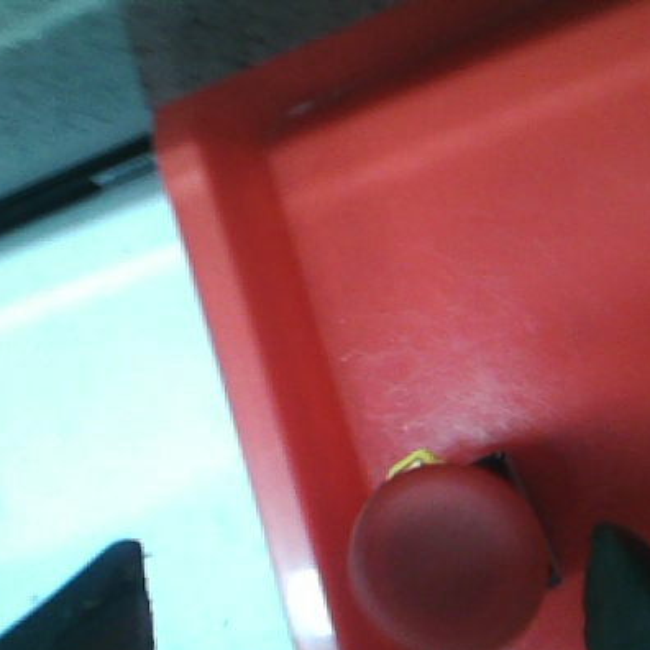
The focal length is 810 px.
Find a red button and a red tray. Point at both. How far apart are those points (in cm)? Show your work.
Red button: pixel (445, 560), depth ≈ 15.1 cm
Red tray: pixel (631, 247), depth ≈ 22.3 cm
Offset in the image plane ≈ 9.1 cm
Depth offset = 22.3 - 15.1 = 7.2 cm
Straight-line distance = sqrt(offset in the image plane^2 + depth offset^2) = sqrt(9.1^2 + 7.2^2) = 11.6 cm
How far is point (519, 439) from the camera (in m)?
0.226
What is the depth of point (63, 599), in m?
0.094
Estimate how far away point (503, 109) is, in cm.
23.4
